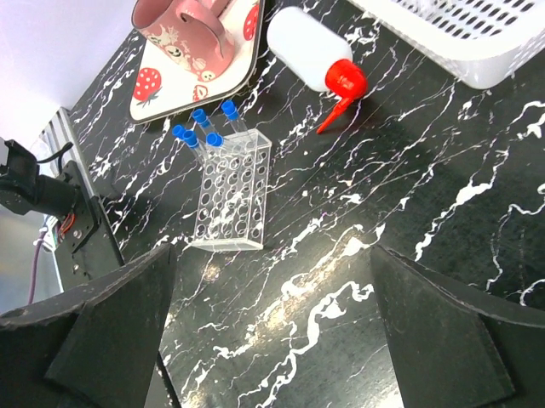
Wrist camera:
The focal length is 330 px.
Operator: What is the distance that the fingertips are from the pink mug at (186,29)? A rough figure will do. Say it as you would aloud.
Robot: fifteen inches
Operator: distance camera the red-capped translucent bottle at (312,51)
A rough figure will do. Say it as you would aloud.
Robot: fourteen inches
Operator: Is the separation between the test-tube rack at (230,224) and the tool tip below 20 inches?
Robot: yes
